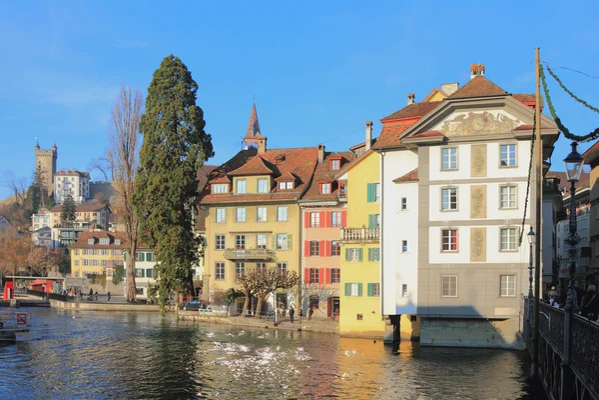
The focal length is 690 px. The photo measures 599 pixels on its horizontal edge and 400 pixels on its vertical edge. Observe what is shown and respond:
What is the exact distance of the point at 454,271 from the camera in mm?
41875

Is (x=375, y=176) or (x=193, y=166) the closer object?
(x=375, y=176)

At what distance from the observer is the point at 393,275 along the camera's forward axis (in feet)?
147

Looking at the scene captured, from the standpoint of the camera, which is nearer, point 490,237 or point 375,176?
point 490,237

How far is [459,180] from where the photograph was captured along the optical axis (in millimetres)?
41969

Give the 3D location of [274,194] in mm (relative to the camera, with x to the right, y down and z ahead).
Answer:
(-2353, -507, 64000)

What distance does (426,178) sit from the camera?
4259cm

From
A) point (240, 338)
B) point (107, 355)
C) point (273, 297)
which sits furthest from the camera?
point (273, 297)

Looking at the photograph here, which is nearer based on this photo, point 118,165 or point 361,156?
point 361,156

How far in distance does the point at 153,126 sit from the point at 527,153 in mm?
37450

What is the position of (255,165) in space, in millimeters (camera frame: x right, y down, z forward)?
(-4254, -3298, 66312)

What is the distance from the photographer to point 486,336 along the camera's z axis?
41500 millimetres

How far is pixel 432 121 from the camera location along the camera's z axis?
42406 millimetres

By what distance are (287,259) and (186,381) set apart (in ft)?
104

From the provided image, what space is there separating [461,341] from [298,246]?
923 inches

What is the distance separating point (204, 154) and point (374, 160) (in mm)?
22986

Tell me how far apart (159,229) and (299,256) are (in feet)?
43.6

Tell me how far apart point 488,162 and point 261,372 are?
1848 cm

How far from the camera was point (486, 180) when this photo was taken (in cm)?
4138

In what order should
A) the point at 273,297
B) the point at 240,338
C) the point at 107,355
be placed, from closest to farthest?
the point at 107,355 → the point at 240,338 → the point at 273,297

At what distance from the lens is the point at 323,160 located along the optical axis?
66750 millimetres

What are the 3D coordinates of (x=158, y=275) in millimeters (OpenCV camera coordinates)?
(-13170, 7027, 64562)

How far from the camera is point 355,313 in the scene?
4862cm
